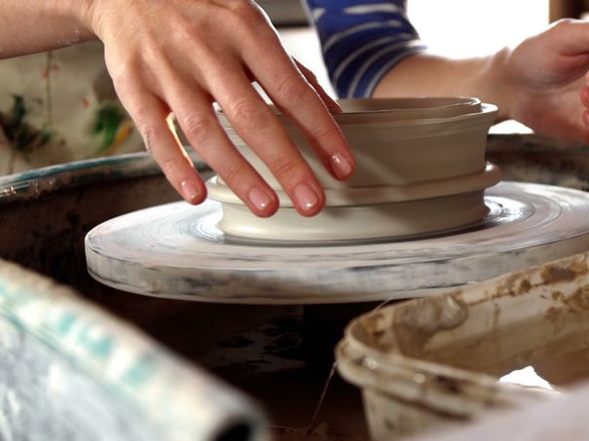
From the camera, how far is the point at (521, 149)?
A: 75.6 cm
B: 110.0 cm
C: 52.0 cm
B: 110.0 cm
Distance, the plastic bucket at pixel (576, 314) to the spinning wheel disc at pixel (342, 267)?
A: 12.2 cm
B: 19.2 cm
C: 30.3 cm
A: 12.2 cm
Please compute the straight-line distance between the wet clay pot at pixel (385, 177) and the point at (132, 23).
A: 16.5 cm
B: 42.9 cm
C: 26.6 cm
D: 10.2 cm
A: 16.5 cm
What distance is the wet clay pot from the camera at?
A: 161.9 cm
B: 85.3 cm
B: 85.3 cm
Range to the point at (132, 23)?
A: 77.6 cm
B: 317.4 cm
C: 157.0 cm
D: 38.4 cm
A: 77.6 cm
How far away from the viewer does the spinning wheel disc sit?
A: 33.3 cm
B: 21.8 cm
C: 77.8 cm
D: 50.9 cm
C: 77.8 cm
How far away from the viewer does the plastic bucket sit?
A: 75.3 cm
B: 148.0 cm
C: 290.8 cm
A: 75.3 cm
